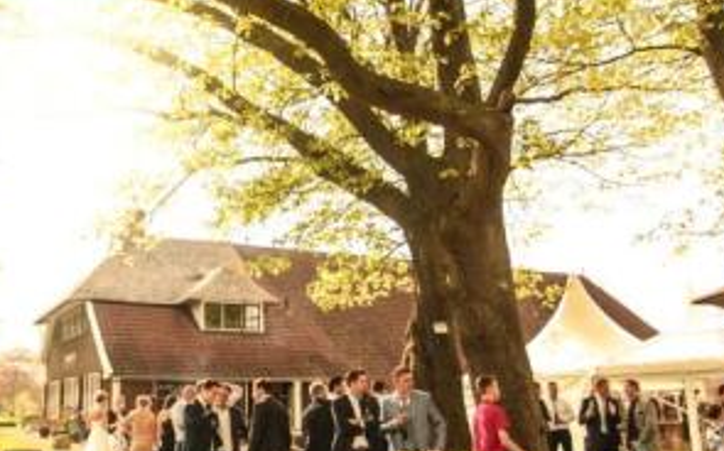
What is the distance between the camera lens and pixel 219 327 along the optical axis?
32876 mm

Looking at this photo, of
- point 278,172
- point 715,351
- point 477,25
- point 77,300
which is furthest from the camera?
point 77,300

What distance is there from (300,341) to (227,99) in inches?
922

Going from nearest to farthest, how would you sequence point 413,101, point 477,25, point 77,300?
1. point 413,101
2. point 477,25
3. point 77,300

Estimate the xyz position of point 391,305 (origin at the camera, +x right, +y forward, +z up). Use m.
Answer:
(1.16, 37.93, -3.63)

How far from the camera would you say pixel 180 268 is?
3475cm

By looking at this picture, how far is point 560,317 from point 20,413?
4366 cm

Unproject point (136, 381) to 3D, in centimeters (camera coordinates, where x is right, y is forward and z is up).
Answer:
(-857, 2997, -594)

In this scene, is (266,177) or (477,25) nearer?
(477,25)

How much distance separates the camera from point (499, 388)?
11.1 metres

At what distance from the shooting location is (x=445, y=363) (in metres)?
15.0

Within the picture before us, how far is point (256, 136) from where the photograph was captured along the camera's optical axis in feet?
45.9

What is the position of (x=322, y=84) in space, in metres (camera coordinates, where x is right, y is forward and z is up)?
(-0.54, 10.57, 1.81)

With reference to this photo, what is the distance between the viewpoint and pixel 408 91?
26.0ft

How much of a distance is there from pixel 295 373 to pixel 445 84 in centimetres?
2356

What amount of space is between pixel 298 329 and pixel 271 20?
28323mm

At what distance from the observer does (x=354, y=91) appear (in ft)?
25.2

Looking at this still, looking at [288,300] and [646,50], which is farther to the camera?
[288,300]

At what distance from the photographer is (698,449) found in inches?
841

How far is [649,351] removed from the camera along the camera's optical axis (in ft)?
70.0

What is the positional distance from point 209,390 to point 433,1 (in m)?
6.88

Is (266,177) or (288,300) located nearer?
(266,177)

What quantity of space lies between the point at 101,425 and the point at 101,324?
14.2m
